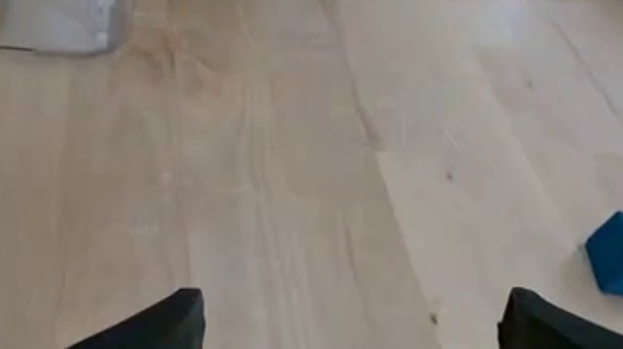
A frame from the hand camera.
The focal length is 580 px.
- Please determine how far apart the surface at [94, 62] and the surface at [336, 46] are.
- approximately 134 millimetres
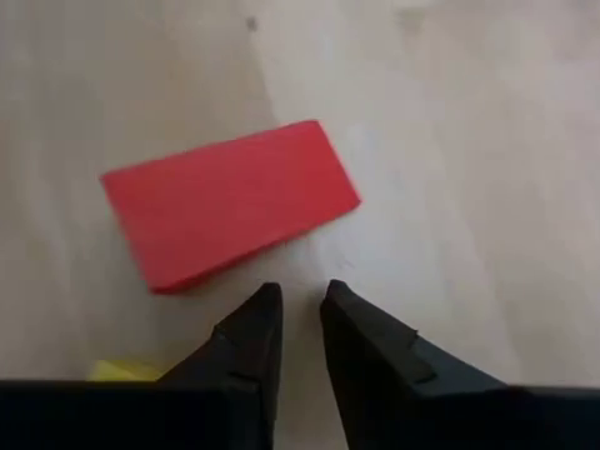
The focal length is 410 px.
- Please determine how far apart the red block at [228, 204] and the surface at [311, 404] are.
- approximately 56 millimetres
